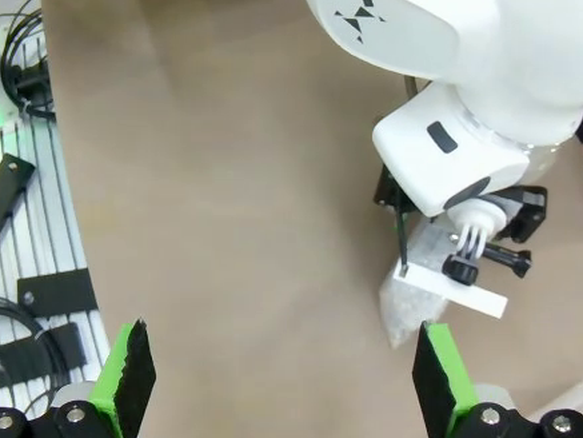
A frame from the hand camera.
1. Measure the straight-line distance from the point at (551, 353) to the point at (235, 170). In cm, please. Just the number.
39.7
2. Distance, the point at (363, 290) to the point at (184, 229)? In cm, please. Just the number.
19.3
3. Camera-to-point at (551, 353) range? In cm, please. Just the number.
45.4
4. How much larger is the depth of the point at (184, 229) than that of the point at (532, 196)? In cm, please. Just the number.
15.5
